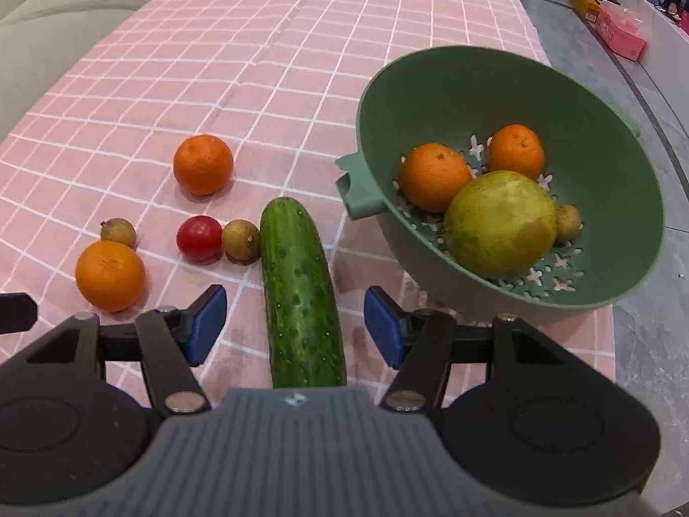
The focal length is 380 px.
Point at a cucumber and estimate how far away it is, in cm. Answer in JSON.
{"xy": [306, 349], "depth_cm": 15.7}
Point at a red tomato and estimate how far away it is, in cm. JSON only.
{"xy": [200, 234], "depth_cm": 21.9}
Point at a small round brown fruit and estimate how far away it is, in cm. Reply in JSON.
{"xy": [116, 229], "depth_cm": 22.4}
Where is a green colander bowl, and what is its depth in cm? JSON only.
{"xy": [448, 96], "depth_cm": 24.5}
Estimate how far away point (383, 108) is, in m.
0.213
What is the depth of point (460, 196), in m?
0.196
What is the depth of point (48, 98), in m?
0.383
